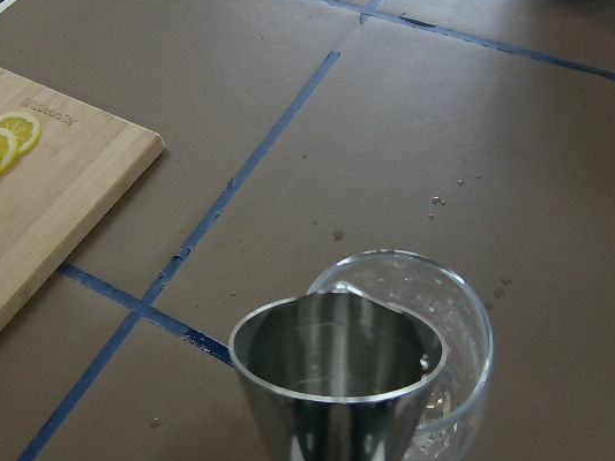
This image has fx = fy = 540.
The distance between the lens and the point at column 514, row 7 is 564 millimeters.
The estimated depth of the point at column 242, row 267 from the camera is 416 millimeters.
Between the point at column 199, row 108 and the point at column 290, row 281, the one that comes first in depth is the point at column 290, row 281.
Measured from the camera, the point at column 40, row 43 is 590 millimeters away.
The distance from the camera to the point at column 580, row 333 is 370 millimeters.
From the viewpoint of this photo, the point at column 346, row 16 is 575 millimeters away.
